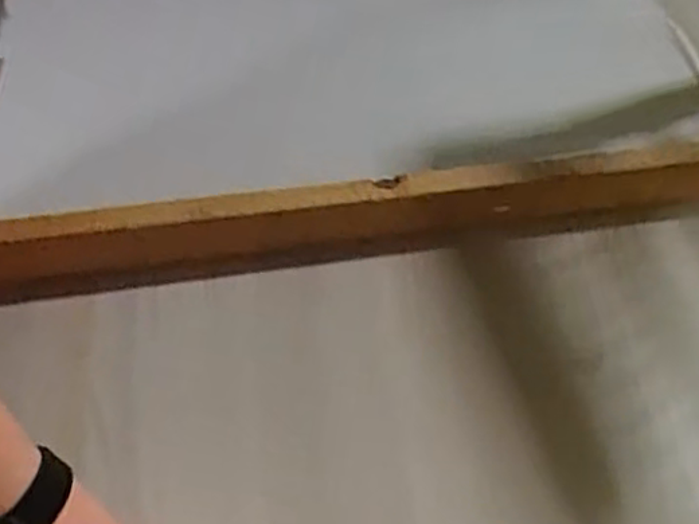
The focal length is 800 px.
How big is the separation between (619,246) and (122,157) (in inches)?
29.47

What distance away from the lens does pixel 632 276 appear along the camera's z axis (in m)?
0.569

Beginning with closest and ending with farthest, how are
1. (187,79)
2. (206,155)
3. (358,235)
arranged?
(358,235) < (187,79) < (206,155)

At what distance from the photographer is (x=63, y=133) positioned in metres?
1.103

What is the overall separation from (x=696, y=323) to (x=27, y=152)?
0.932m

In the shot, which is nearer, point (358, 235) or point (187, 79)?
point (358, 235)

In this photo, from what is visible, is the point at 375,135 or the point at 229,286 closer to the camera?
the point at 229,286

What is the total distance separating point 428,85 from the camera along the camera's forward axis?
0.893m

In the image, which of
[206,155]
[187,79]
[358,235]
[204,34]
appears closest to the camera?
[358,235]

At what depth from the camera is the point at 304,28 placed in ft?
2.704

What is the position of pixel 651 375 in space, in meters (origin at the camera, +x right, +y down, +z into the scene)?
(0.198, 0.075, 0.517)

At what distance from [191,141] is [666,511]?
770 millimetres

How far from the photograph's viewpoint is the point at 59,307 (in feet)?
1.704

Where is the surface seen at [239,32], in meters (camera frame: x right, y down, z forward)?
(-0.115, -0.241, 0.848)

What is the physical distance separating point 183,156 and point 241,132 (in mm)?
117

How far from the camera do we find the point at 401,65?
0.868m

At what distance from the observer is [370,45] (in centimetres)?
83.6

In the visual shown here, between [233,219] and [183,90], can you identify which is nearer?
[233,219]

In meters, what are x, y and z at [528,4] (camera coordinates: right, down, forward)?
(0.186, -0.267, 0.822)

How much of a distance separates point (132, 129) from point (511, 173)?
66.4 cm

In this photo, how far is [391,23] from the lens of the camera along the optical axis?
813mm

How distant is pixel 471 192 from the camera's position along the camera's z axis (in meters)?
0.548

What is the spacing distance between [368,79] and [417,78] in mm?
54
